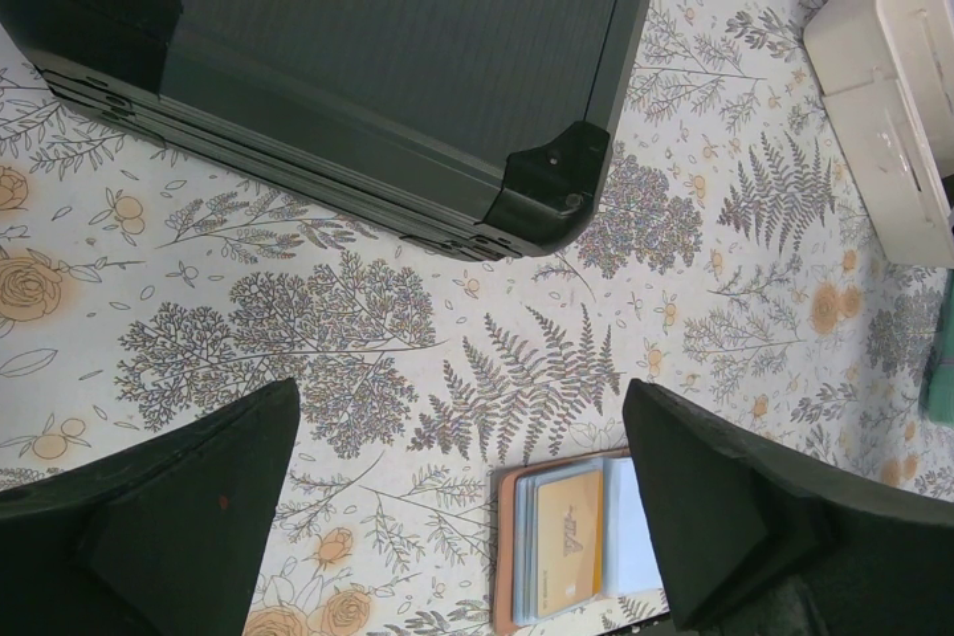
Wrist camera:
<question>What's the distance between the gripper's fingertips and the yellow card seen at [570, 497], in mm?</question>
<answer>236</answer>
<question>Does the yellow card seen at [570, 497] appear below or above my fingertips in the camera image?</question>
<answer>below</answer>
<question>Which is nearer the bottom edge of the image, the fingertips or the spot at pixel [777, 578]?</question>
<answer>the spot at pixel [777, 578]</answer>
